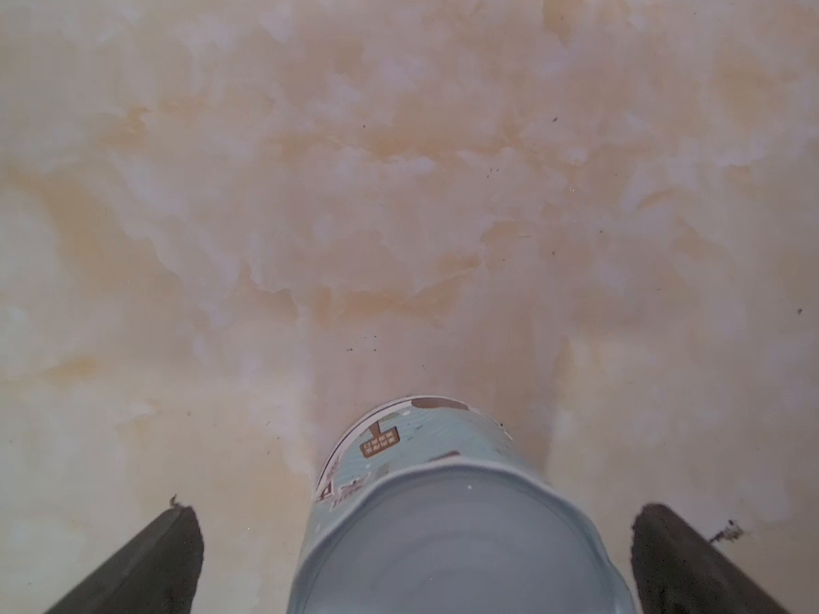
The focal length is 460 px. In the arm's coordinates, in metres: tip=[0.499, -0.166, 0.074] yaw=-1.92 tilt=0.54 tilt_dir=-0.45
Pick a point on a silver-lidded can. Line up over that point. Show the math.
Silver-lidded can: pixel (461, 595)
Where the gripper would land: (407, 540)
Gap right in the image ≈ 0.010 m
Gap up in the image ≈ -0.007 m
Image right, in the arm's axes = (cos(yaw), sin(yaw)) = (cos(-1.92), sin(-1.92)) = (-0.342, -0.940)
Image up, in the arm's axes = (-sin(yaw), cos(yaw)) = (0.940, -0.342)
Move = gap right × image right + gap up × image up = 0.010 × (-0.342, -0.940) + (-0.007) × (0.940, -0.342) = (-0.010, -0.007) m
Goal = tip + move = (0.499, -0.166) + (-0.010, -0.007) = (0.489, -0.173) m
Length of the move = √((-0.010)² + (-0.007)²) = 0.012 m
Lined up before the move (within 0.02 m)? 0.012 < 0.02, so yes
